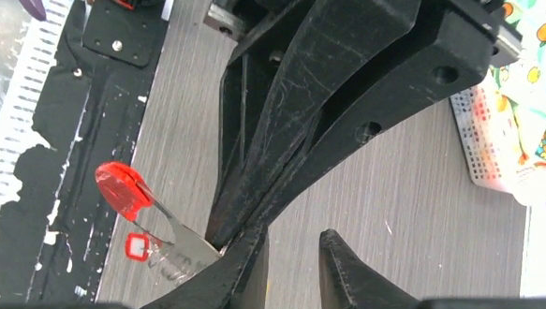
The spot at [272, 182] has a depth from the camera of 15.1 centimetres.
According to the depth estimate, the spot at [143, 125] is 47.7 centimetres from the camera.
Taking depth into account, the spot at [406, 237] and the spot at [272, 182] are 51.8 centimetres apart.
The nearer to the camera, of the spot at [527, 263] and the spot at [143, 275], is the spot at [143, 275].
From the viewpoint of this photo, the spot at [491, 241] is 68.7 centimetres away.
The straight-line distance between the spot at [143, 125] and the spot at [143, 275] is 16.9 centimetres.
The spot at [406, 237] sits 60.9 centimetres from the camera.
